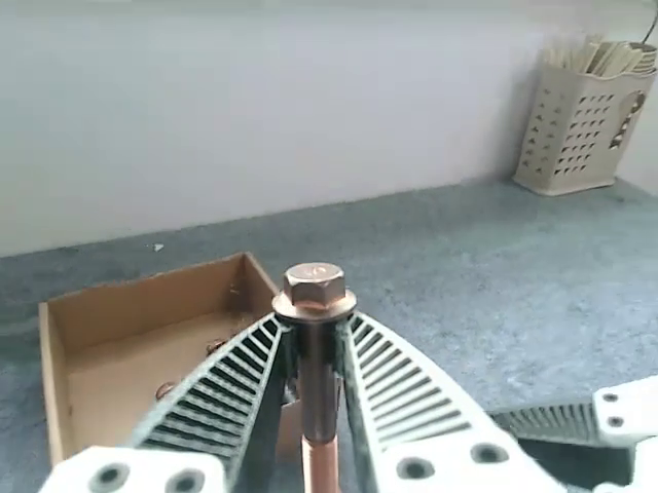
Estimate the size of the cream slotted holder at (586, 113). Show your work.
Actual size ≈ 15.6 cm
Edges: (567, 192), (597, 77)
Size in the image = √((597 - 567)² + (192 - 77)²) = 119 px
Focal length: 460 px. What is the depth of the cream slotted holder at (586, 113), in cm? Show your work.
Depth = focal length × actual size / size in the image = 460 × 15.6 / 119 = 60.3 cm
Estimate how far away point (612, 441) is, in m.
0.14
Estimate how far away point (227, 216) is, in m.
0.52
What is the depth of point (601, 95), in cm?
56.1
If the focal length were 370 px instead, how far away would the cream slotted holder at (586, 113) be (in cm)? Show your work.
Depth = focal length × actual size / size in the image = 370 × 15.6 / 119 = 48.5 cm
